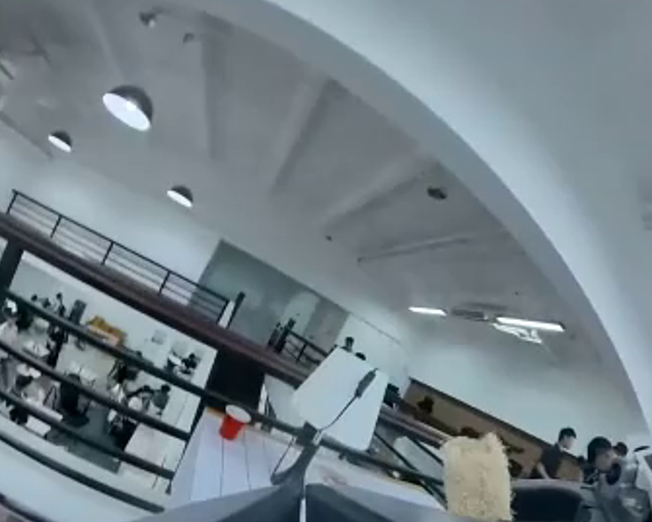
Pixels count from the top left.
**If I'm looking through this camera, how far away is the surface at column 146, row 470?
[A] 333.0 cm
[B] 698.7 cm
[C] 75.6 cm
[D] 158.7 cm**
C

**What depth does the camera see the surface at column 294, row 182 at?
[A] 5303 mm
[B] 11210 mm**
A

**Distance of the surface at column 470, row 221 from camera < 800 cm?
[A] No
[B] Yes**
B

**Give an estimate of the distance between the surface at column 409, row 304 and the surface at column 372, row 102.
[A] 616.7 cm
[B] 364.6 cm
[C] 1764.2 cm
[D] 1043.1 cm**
A

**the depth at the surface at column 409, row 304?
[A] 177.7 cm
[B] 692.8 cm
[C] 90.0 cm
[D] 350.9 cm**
B

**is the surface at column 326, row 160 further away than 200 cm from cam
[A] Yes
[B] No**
A

